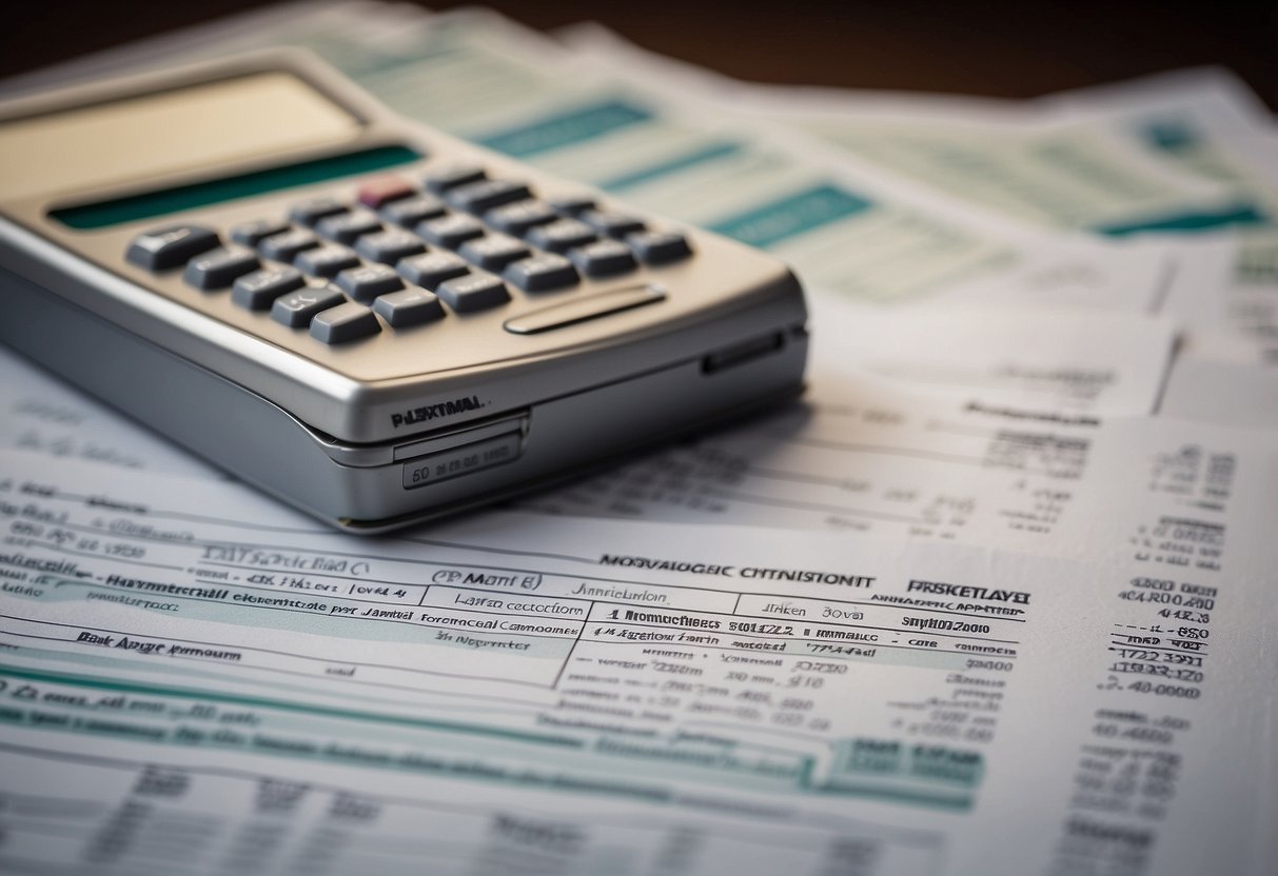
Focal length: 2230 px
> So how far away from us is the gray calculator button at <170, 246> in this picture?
29.1 centimeters
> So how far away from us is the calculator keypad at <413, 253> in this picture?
29.5 centimeters
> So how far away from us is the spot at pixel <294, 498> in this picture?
27.7 centimeters
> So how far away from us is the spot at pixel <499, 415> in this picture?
27.4 centimeters
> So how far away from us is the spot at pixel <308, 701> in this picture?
24.7 centimeters
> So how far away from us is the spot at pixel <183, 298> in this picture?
28.4 centimeters
